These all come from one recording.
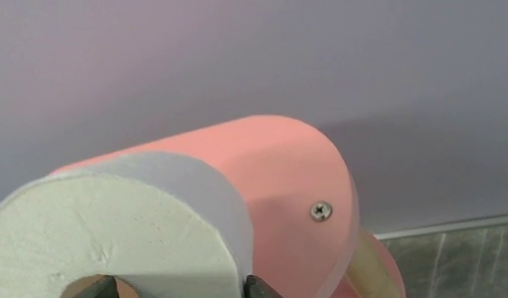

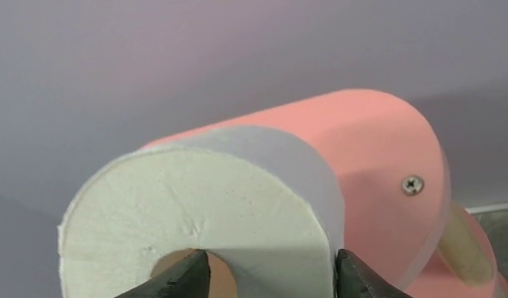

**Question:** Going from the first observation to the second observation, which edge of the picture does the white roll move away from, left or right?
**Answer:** left

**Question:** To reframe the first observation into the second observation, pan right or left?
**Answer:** left

